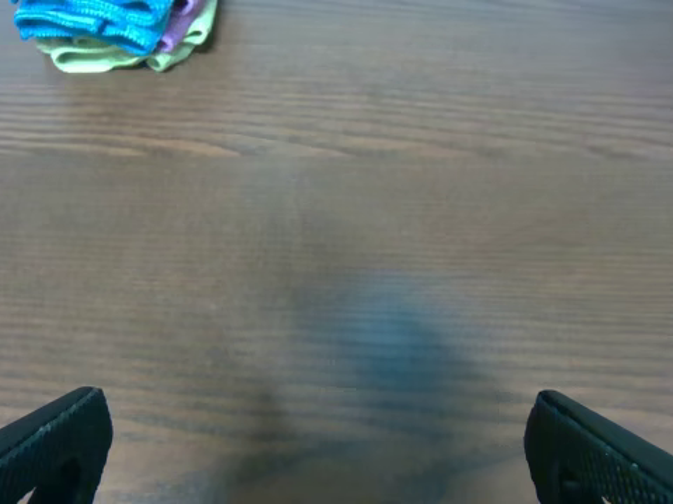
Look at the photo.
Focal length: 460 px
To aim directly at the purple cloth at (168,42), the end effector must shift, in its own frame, up.
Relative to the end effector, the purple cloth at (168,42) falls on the left.
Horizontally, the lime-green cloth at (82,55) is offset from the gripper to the left.
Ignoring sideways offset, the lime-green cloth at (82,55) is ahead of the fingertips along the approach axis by 30 centimetres.
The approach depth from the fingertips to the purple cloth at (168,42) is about 31 centimetres.
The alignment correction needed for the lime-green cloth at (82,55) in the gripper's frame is 18 centimetres to the left and 6 centimetres up.
